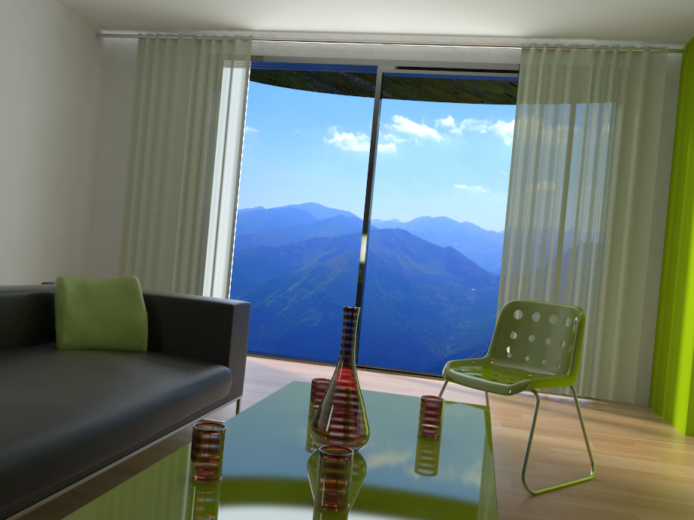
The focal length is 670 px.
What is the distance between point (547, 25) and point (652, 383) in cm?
268

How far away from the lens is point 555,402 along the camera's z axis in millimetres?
4701

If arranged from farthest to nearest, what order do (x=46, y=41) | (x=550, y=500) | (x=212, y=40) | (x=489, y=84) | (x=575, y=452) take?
(x=489, y=84)
(x=212, y=40)
(x=46, y=41)
(x=575, y=452)
(x=550, y=500)

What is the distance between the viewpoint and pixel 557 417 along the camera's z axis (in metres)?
4.20

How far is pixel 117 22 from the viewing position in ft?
18.0

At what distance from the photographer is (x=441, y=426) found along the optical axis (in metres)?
2.09

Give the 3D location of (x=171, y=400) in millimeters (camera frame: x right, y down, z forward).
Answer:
(-639, 512, 2418)

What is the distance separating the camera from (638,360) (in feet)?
16.1

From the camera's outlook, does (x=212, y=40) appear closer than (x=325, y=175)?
Yes

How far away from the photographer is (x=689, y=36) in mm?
4657

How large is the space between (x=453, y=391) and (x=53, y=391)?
3.16 m

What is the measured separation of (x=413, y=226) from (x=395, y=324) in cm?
171

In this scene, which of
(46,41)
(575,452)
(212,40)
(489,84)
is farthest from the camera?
(489,84)

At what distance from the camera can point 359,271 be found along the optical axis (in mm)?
5365

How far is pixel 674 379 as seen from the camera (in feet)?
14.3

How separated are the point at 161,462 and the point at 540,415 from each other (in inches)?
124

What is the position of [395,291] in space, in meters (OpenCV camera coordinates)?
(0.84, 0.54, 11.47)

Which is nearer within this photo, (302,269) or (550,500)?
(550,500)

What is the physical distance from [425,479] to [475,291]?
9767 mm

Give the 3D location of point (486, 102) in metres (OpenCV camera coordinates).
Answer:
(2.35, -2.65, 11.25)

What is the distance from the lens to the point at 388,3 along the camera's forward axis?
179 inches

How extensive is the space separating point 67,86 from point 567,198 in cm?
399

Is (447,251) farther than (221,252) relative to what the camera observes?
Yes
